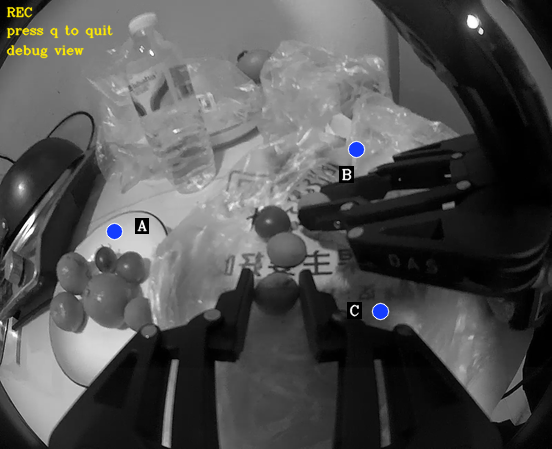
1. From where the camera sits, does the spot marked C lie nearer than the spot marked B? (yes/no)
Yes
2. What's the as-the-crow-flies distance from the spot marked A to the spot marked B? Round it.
10 in
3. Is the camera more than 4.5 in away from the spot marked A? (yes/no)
Yes
